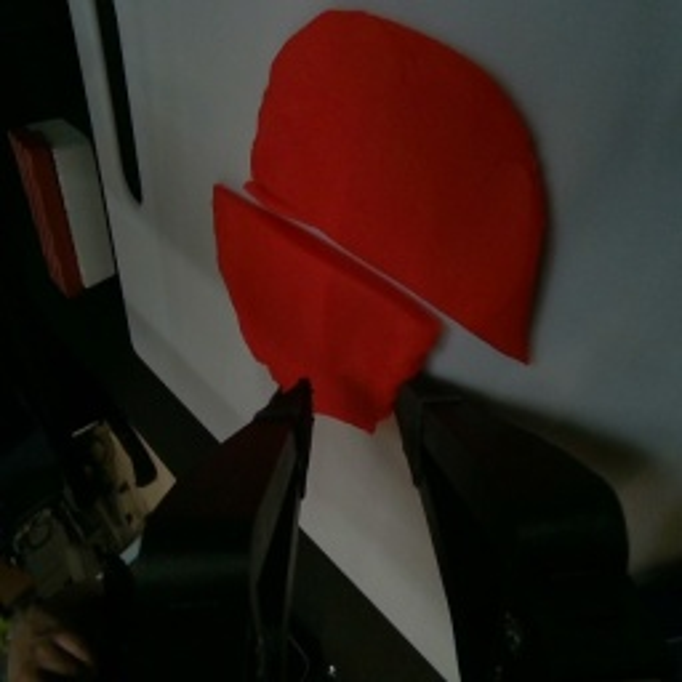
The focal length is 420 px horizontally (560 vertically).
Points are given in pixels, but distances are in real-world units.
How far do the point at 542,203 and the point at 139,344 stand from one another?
0.288 m

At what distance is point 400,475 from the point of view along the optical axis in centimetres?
16.6

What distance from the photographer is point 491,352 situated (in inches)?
4.78

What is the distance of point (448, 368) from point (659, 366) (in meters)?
0.054

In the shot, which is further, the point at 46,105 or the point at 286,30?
the point at 46,105

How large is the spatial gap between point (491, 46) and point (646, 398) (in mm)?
72

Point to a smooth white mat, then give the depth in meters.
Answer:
[600, 134], 0.088 meters

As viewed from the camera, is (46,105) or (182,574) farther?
(46,105)

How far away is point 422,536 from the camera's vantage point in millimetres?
171

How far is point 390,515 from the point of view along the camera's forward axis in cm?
18.0

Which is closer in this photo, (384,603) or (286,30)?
(286,30)

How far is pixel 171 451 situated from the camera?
0.349 metres

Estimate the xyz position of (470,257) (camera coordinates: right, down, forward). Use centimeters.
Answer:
(3.4, -1.6, 11.1)

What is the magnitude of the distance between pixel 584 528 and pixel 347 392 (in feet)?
0.321

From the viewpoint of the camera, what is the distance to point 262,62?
142mm

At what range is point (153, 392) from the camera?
33.2 cm

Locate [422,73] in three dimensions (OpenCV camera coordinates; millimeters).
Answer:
(20, -50, 104)

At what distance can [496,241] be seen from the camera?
0.105 m
